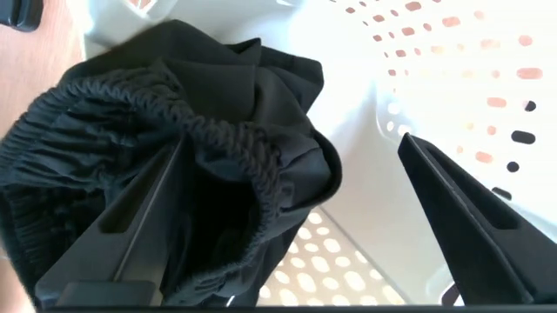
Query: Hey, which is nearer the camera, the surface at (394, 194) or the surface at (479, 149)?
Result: The surface at (479, 149).
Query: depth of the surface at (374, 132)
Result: About 49 cm.
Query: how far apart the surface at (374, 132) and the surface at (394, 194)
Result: About 13 cm.
